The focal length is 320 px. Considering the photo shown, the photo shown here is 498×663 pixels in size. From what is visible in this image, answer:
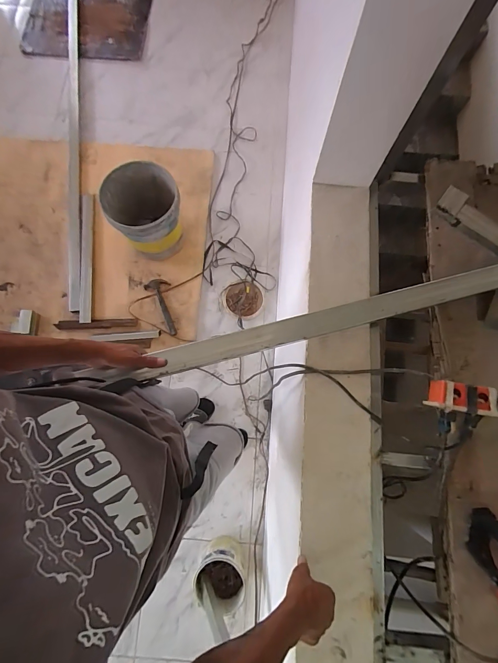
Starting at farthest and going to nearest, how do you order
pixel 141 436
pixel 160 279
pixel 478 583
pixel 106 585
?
pixel 160 279 → pixel 478 583 → pixel 141 436 → pixel 106 585

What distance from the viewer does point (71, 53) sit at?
171.5 cm

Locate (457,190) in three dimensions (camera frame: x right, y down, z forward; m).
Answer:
(0.485, -0.328, 0.746)

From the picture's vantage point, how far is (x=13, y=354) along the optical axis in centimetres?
48.8

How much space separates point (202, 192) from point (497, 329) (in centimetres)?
136.7

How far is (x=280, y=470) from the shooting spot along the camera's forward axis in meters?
1.092

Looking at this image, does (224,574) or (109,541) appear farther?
(224,574)

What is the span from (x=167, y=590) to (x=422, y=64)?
1682 millimetres

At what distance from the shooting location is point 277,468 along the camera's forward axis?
1099 mm

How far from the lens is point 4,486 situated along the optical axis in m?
0.242

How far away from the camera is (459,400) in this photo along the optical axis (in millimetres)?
601

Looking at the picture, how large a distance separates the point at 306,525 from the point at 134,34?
247.8 centimetres

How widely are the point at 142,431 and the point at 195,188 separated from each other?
4.710 ft

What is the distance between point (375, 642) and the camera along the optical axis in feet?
1.916

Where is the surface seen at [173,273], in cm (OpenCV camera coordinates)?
(-35.3, -27.0, 149.3)

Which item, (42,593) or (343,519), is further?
(343,519)

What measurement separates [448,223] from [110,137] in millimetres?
1714

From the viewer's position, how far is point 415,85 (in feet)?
1.755

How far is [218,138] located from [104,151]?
579 mm

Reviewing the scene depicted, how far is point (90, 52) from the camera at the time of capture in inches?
69.22

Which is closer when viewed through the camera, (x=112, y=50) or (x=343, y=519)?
(x=343, y=519)

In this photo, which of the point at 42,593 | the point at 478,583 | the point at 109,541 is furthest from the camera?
the point at 478,583

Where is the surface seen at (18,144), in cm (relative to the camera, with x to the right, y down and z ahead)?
(-115.8, -94.0, 160.9)
